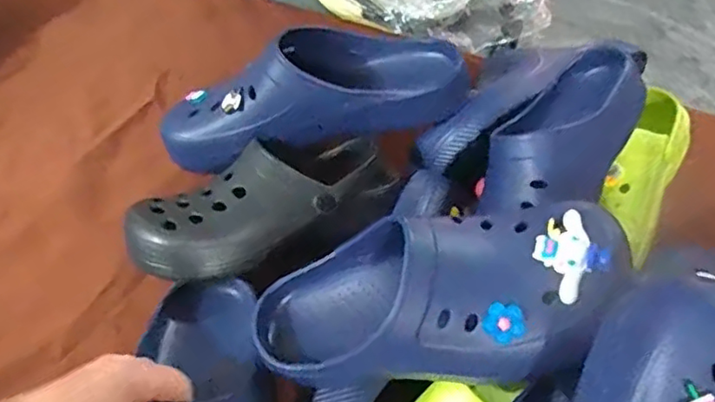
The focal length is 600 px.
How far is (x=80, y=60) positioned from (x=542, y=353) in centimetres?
65.0

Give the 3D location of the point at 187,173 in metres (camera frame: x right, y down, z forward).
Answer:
(-0.178, -0.029, 0.623)

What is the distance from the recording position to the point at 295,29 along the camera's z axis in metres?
0.58

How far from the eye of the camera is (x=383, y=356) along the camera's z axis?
0.38 meters

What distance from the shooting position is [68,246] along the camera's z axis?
0.58 m

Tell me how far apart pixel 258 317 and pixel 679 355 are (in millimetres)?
279

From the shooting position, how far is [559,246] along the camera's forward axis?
0.38m

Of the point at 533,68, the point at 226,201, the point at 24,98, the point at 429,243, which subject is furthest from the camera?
the point at 24,98

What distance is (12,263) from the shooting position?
22.20 inches

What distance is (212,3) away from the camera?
738 millimetres

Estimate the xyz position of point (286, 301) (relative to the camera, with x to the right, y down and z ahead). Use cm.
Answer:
(-5.4, 7.6, 45.0)

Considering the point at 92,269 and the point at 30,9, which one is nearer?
the point at 92,269

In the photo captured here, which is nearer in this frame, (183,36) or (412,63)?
(412,63)

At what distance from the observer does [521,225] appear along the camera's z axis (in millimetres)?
396

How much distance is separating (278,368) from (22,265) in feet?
1.04

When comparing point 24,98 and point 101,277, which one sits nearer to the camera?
point 101,277

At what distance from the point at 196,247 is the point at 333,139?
0.541 feet

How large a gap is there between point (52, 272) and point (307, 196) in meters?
0.26

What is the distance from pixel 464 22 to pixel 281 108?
0.70 metres

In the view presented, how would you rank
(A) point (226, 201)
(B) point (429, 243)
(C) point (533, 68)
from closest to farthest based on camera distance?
(B) point (429, 243), (A) point (226, 201), (C) point (533, 68)

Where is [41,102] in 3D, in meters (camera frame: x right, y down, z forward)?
(-0.377, -0.117, 0.702)

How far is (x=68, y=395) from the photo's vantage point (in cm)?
33.3

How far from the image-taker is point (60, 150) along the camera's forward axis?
0.66 meters
